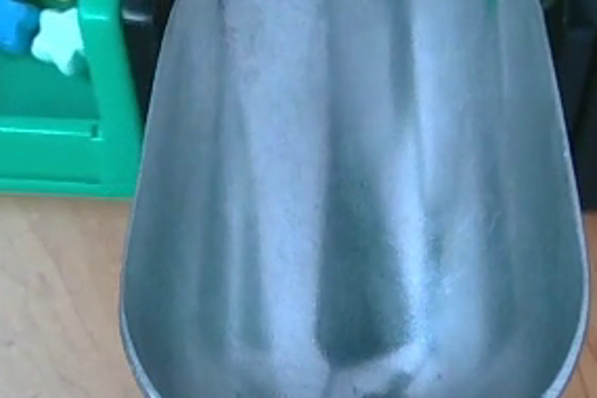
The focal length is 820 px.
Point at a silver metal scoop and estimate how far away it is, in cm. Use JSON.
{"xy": [359, 264], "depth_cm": 11.2}
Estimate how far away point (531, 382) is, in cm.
9.5
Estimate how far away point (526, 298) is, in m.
0.105
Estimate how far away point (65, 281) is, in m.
0.282
